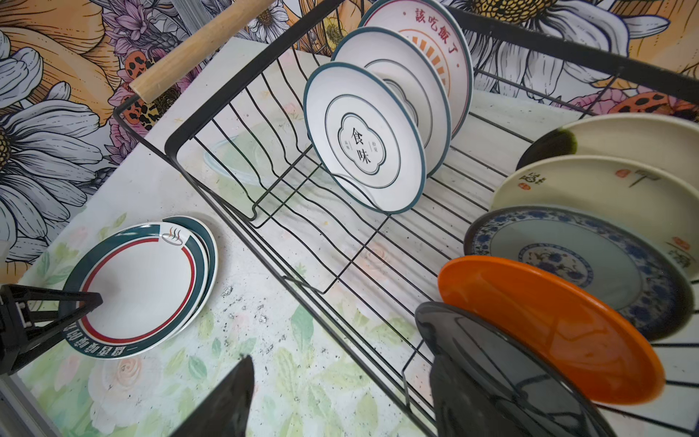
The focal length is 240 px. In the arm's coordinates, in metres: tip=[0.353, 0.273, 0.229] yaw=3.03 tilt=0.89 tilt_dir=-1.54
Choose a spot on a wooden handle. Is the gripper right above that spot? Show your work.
Wooden handle: at (168, 70)
Where the gripper would land: (372, 353)
Error right in the picture ≈ -0.164 m
Error up in the picture ≈ 0.230 m
Picture right, in the arm's axes = (cos(yaw), sin(yaw)) = (cos(3.03), sin(3.03)) = (-0.994, 0.111)
Picture up, in the arm's axes = (-sin(yaw), cos(yaw)) = (-0.111, -0.994)
Move = error right * picture right + error up * picture up = -0.164 * (-0.994, 0.111) + 0.230 * (-0.111, -0.994) = (0.137, -0.247) m
Goal = tip + move = (0.353, 0.273) + (0.137, -0.247) = (0.490, 0.026) m
Length of the move = sqrt(0.137^2 + (-0.247)^2) = 0.282 m
Lined up (within 0.02 m)? 0.282 >= 0.02, so no
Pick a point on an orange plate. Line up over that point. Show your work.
Orange plate: at (535, 305)
Where the gripper would land: (372, 353)
Error right in the picture ≈ 0.127 m
Error up in the picture ≈ 0.031 m
Picture right, in the arm's axes = (cos(yaw), sin(yaw)) = (cos(3.03), sin(3.03)) = (-0.994, 0.111)
Picture up, in the arm's axes = (-sin(yaw), cos(yaw)) = (-0.111, -0.994)
Move = error right * picture right + error up * picture up = 0.127 * (-0.994, 0.111) + 0.031 * (-0.111, -0.994) = (-0.130, -0.017) m
Goal = tip + move = (0.353, 0.273) + (-0.130, -0.017) = (0.223, 0.256) m
Length of the move = sqrt((-0.130)^2 + (-0.017)^2) = 0.131 m
Lined up before moving (within 0.02 m)? 0.131 >= 0.02, so no
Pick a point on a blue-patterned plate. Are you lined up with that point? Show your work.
Blue-patterned plate: at (557, 239)
Where the gripper would land: (372, 353)
Error right in the picture ≈ 0.164 m
Error up in the picture ≈ 0.082 m
Picture right, in the arm's axes = (cos(yaw), sin(yaw)) = (cos(3.03), sin(3.03)) = (-0.994, 0.111)
Picture up, in the arm's axes = (-sin(yaw), cos(yaw)) = (-0.111, -0.994)
Move = error right * picture right + error up * picture up = 0.164 * (-0.994, 0.111) + 0.082 * (-0.111, -0.994) = (-0.172, -0.063) m
Goal = tip + move = (0.353, 0.273) + (-0.172, -0.063) = (0.181, 0.210) m
Length of the move = sqrt((-0.172)^2 + (-0.063)^2) = 0.183 m
Lined up (within 0.02 m)? 0.183 >= 0.02, so no
